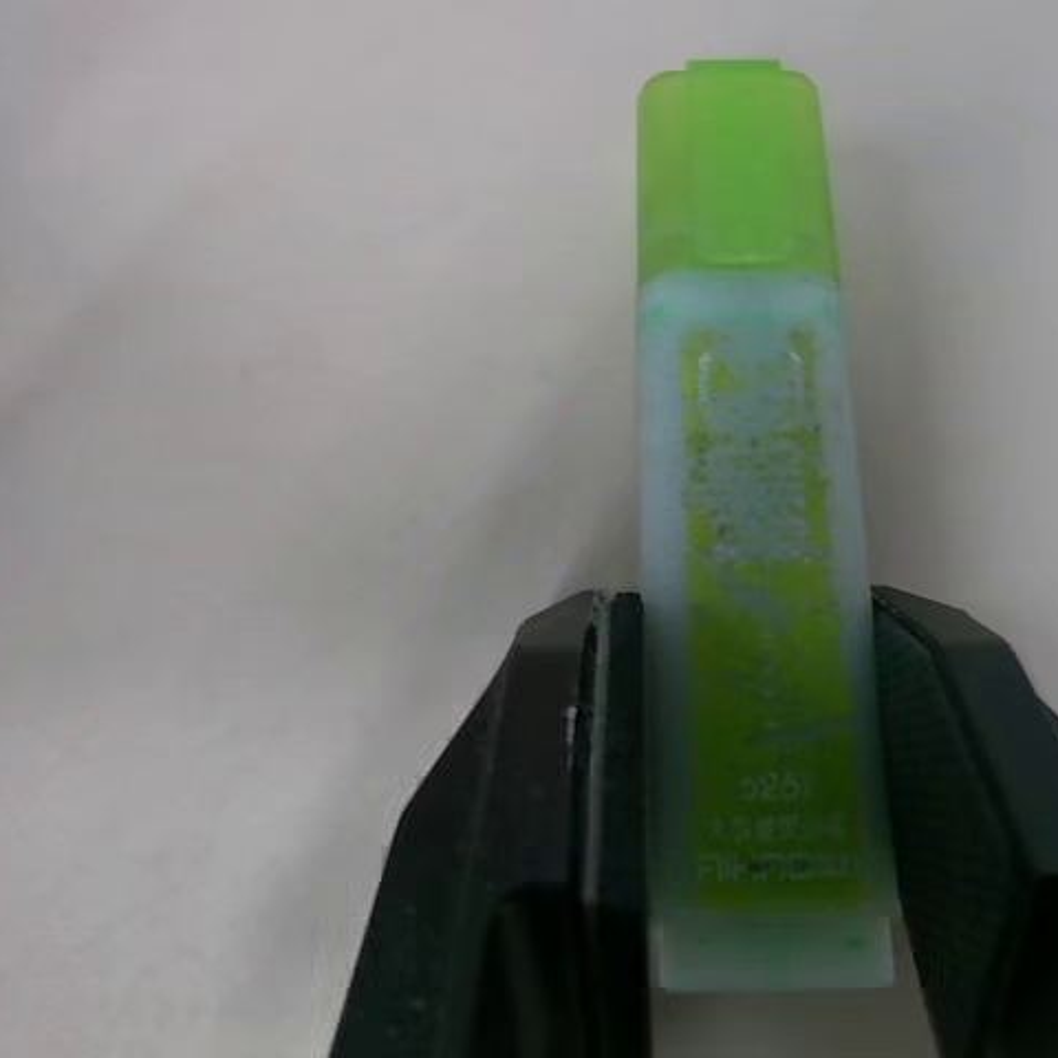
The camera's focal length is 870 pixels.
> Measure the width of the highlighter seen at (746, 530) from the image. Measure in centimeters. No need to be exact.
2
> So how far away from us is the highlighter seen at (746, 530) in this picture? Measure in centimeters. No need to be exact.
9
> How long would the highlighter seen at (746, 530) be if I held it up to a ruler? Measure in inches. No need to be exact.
4
